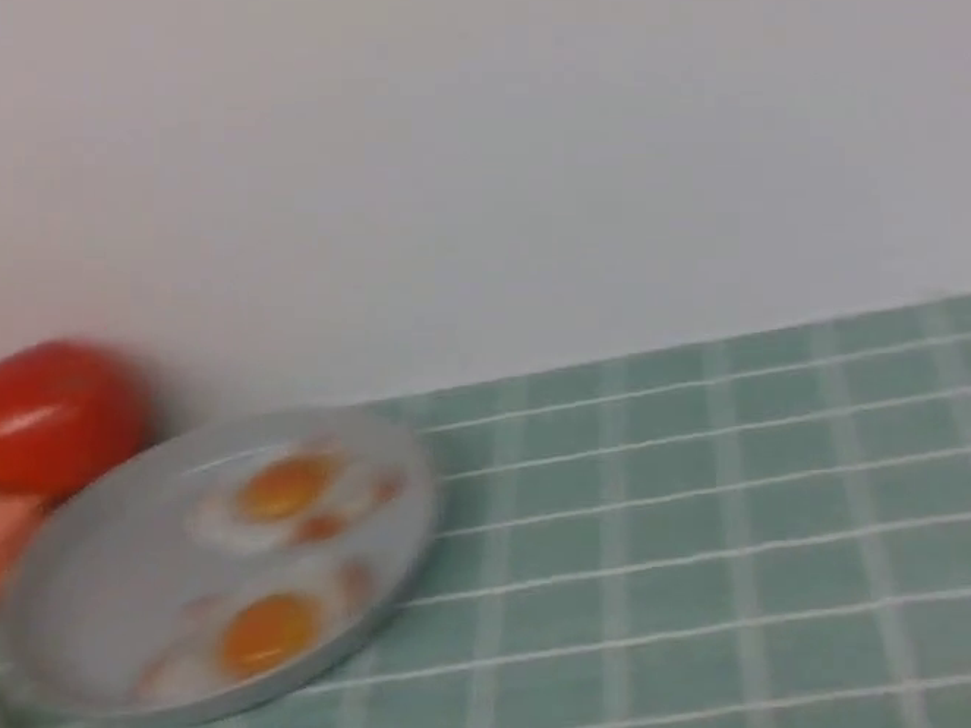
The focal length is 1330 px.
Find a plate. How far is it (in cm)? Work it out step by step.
Location: (144, 567)
Endpoints: (5, 648), (439, 490)
Size in the image = √((439 - 5)² + (648 - 490)²) = 462 px
Real size ≈ 18.5 cm
Distance = focal length × real size / size in the image = 1330 × 18.5 / 462 = 53.3 cm
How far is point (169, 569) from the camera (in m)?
0.569
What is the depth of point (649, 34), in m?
0.541
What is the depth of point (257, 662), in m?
0.503
